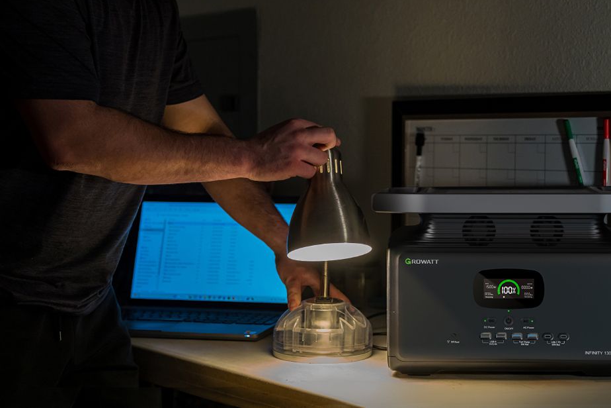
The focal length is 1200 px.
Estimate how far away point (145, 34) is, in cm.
200.9
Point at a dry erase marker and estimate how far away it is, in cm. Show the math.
Position in the image: (574, 153)
Edge pixels: (566, 119), (582, 185)
Apparent span = sqrt((582 - 566)**2 + (185 - 119)**2) = 68 px
Real span ~ 11.6 cm
Depth = focal length * real span / apparent span = 1200 * 11.6 / 68 = 204.7 cm
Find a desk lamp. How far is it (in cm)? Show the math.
Position in the image: (324, 244)
Edge pixels: (321, 361), (330, 149)
Apparent span = sqrt((330 - 321)**2 + (361 - 149)**2) = 212 px
Real span ~ 32.4 cm
Depth = focal length * real span / apparent span = 1200 * 32.4 / 212 = 183.4 cm
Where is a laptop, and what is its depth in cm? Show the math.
Position in the image: (197, 273)
Edge pixels: (122, 253), (285, 299)
Apparent span = sqrt((285 - 122)**2 + (299 - 253)**2) = 169 px
Real span ~ 31.6 cm
Depth = focal length * real span / apparent span = 1200 * 31.6 / 169 = 224.4 cm
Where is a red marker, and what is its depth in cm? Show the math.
Position in the image: (606, 154)
Edge pixels: (605, 185), (607, 118)
Apparent span = sqrt((607 - 605)**2 + (185 - 118)**2) = 67 px
Real span ~ 11.3 cm
Depth = focal length * real span / apparent span = 1200 * 11.3 / 67 = 202.4 cm
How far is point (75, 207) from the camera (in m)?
1.89
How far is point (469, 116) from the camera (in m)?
2.13
